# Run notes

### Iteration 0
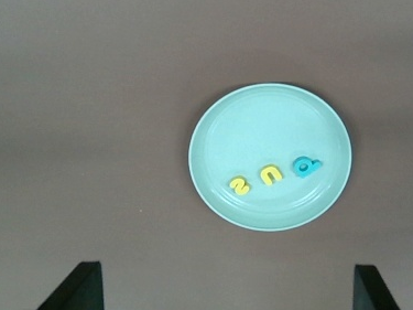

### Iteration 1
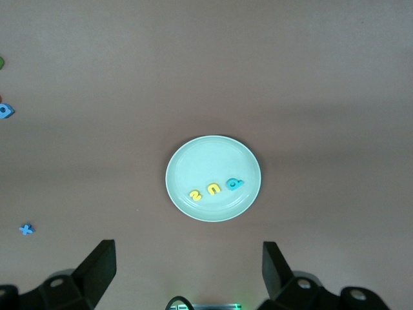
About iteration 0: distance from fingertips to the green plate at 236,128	37 centimeters.
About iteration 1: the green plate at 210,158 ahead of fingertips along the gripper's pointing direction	37 centimeters.
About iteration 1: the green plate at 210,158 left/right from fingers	2 centimeters right.
